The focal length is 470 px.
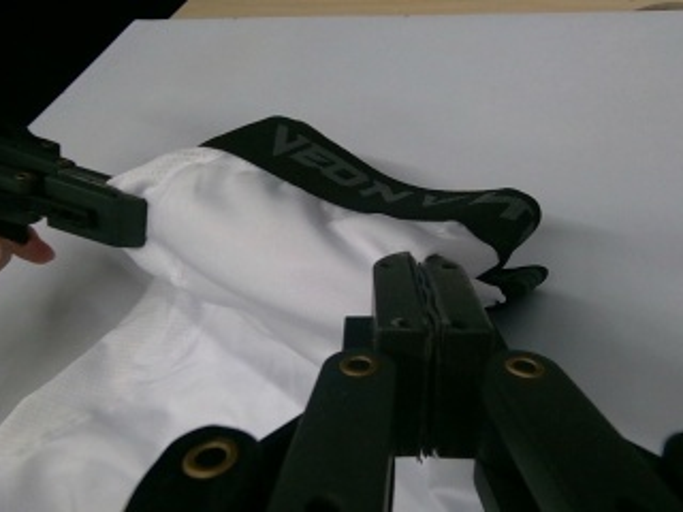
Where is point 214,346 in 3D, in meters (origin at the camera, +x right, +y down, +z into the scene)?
(-0.058, 0.042, 0.217)

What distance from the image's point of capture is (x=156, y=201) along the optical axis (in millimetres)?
185

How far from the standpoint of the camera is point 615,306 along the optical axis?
0.492 feet

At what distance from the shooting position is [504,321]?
16.5cm

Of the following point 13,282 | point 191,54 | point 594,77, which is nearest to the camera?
point 594,77

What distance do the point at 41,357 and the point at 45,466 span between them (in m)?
0.08

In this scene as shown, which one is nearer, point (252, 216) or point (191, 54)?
point (252, 216)

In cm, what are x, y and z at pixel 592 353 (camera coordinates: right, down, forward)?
(8.1, 3.2, 14.6)

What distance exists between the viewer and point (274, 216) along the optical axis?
0.15 meters

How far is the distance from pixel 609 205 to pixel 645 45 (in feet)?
0.31

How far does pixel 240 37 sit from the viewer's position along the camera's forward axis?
16.30 inches

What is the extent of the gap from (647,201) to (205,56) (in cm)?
38.3

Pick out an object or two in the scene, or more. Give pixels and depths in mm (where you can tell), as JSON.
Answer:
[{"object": "waistband", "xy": [385, 193]}, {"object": "shorts", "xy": [235, 257], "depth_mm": 153}]

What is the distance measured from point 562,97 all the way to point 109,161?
338 millimetres

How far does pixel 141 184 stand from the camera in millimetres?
189

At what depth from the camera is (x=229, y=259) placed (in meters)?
0.16

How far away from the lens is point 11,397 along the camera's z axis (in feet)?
0.88

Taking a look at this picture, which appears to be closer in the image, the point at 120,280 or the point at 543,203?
the point at 543,203
